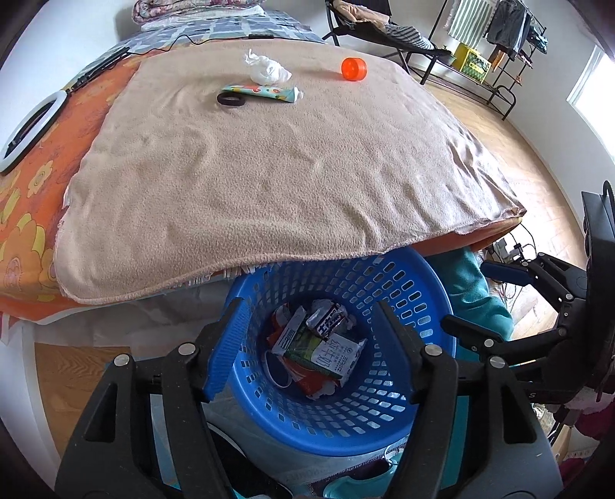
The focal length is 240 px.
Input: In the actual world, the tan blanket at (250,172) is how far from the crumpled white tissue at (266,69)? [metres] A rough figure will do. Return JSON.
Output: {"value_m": 0.18}
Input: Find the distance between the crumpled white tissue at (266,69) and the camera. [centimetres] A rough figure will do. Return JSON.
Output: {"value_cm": 25}
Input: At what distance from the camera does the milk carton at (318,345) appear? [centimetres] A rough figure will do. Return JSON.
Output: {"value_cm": 35}
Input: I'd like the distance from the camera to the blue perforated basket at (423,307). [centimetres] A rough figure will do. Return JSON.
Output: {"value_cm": 26}
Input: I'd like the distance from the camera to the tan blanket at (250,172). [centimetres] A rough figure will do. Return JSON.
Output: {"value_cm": 19}
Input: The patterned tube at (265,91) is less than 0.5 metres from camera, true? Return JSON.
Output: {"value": true}
